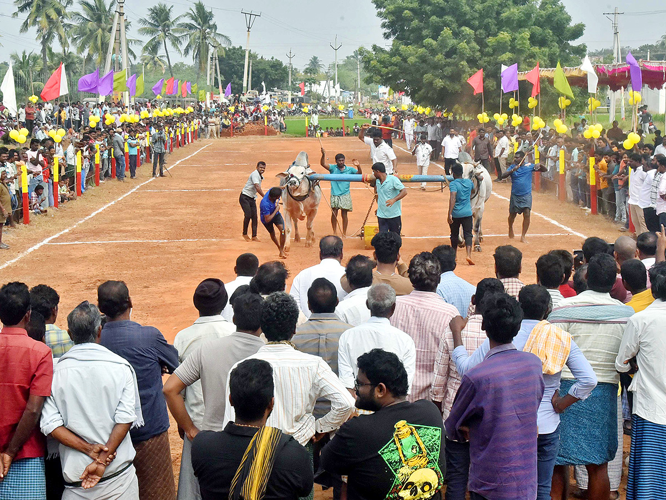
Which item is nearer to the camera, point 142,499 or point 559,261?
point 142,499

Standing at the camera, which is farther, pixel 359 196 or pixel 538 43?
pixel 538 43

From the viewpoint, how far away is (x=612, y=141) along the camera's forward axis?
63.4 ft

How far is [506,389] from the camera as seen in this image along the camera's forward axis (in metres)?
3.85

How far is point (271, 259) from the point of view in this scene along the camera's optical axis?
13.3 meters

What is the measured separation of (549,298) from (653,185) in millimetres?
9737

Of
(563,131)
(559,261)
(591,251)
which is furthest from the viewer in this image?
(563,131)

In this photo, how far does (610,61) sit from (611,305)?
2378 inches

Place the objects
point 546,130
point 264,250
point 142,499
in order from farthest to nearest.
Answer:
1. point 546,130
2. point 264,250
3. point 142,499

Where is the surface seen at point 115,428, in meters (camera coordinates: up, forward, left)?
(-0.98, 4.04, 1.20)

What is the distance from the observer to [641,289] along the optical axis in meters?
5.82

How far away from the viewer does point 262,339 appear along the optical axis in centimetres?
471

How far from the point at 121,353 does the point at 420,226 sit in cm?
1273

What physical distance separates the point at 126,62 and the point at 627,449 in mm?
33164

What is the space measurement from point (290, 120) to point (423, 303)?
7076 cm

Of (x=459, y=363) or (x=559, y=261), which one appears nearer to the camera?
(x=459, y=363)

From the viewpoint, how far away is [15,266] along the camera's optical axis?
12.9m

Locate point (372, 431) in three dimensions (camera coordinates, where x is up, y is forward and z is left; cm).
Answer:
(-83, 333, -18)

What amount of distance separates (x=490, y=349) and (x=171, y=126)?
112ft

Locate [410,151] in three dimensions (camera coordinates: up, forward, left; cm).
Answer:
(513, 3797, -406)

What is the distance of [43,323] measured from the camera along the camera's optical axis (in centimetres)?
470

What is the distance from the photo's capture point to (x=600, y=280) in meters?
5.10

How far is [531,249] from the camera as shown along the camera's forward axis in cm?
1402
